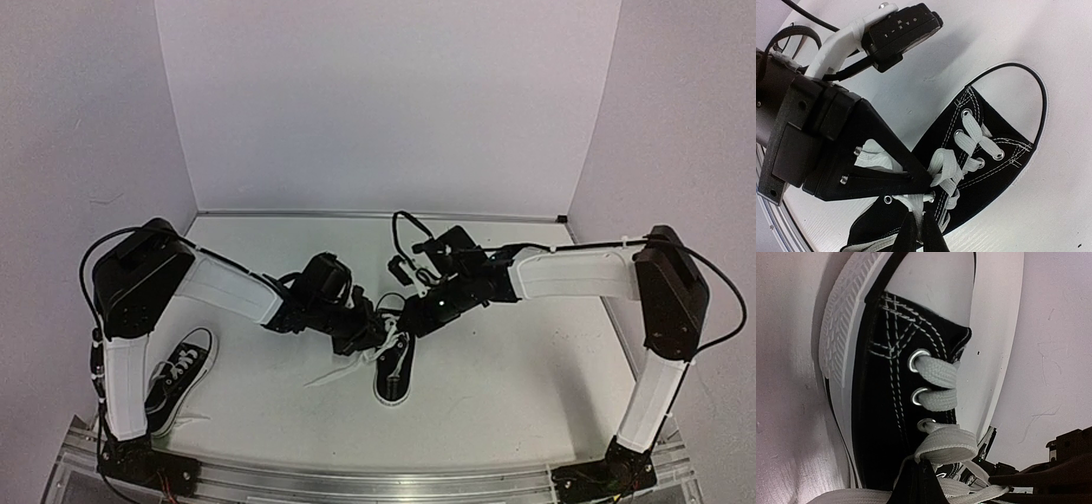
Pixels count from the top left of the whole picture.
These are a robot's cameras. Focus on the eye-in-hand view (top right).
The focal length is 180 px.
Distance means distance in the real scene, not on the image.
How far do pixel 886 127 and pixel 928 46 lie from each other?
13.5cm

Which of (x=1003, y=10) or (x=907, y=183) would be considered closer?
(x=907, y=183)

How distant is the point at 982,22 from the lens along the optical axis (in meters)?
0.179

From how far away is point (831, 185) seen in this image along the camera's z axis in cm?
9.5

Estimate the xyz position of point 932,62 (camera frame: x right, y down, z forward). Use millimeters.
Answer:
(14, -70, 192)

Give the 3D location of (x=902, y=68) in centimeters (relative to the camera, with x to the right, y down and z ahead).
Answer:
(-2.0, -6.7, 20.3)

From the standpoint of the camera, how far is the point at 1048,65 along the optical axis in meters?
0.150

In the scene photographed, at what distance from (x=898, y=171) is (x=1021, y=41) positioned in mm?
182

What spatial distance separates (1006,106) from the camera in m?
0.125

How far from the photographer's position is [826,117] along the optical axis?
0.070 m

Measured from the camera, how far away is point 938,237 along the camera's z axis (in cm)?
6.6

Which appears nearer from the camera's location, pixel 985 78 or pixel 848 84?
pixel 985 78

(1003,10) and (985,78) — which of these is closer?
(985,78)

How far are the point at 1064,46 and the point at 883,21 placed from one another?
7.62 inches

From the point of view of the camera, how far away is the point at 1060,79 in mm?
144

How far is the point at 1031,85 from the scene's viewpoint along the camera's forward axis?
0.393 feet

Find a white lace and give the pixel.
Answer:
(947, 169)

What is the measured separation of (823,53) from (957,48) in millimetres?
146
